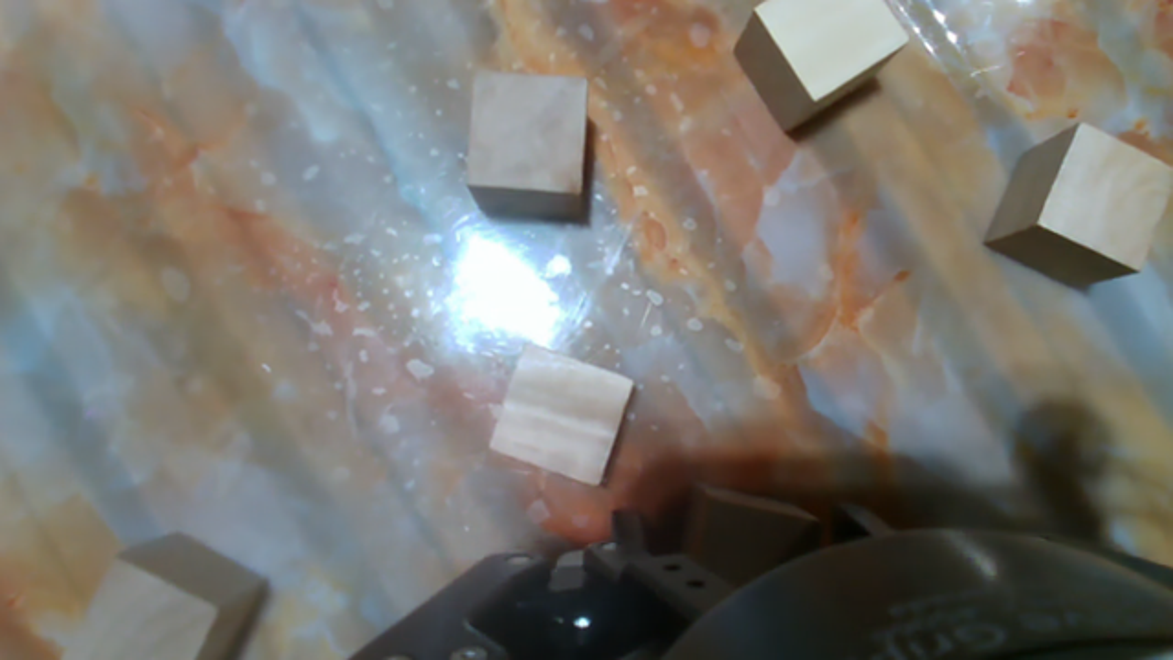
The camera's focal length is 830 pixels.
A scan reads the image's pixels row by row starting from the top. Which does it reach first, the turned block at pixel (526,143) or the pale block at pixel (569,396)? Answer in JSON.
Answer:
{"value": "the turned block"}
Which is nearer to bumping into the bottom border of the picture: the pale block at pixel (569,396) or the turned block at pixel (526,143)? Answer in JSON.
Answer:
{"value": "the pale block"}
